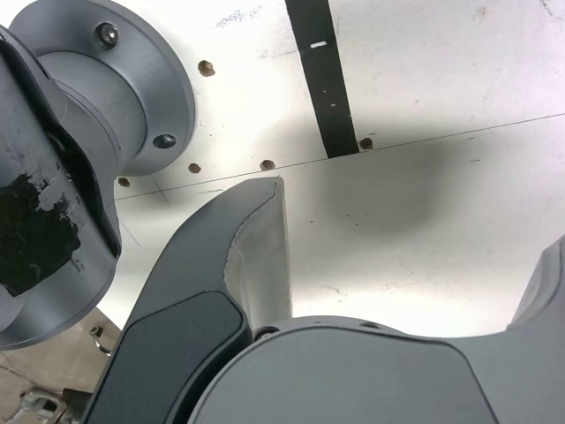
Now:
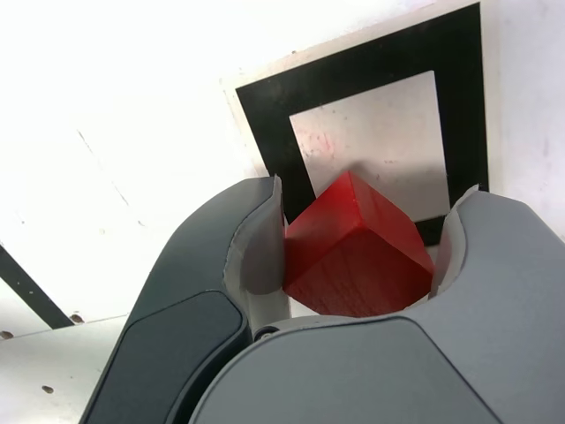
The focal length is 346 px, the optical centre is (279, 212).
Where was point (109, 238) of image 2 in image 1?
[486, 23]
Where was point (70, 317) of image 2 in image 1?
[359, 142]
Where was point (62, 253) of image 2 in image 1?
[408, 46]
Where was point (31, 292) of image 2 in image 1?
[332, 106]
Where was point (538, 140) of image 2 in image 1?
out of view
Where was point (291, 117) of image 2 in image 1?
out of view
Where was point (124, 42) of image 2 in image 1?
out of view
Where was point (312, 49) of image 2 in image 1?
out of view
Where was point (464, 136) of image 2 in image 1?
out of view
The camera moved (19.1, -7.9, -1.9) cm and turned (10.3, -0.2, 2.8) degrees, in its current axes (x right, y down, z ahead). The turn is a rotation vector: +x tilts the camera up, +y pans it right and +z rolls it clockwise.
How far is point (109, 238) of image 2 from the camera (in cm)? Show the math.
Match in image 1: (486, 23)
Lens distortion: small
With the camera's turn undone = (486, 23) rotated by (-10.3, 0.2, -2.8) degrees = (464, 88)
Parallax in x = 464 - 109 = 355 px
Pixels from centre = 464 - 279 = 185 px
Depth = (focal length * move right - pixels from centre * move ahead) / parallax = (346 * 19.1 - 185 * (-1.9)) / 355 = (6608.6 - (-351.5)) / 355 = 6960.1 / 355 = 19.6 cm
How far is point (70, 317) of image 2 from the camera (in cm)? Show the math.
Match in image 1: (359, 142)
Lens distortion: small
With the camera's turn undone = (359, 142) rotated by (-10.3, 0.2, -2.8) degrees = (357, 201)
Parallax in x = 357 - 70 = 287 px
Pixels from centre = 357 - 279 = 78 px
Depth = (focal length * move right - pixels from centre * move ahead) / parallax = (346 * 19.1 - 78 * (-1.9)) / 287 = (6608.6 - (-148.2)) / 287 = 6756.8 / 287 = 23.5 cm
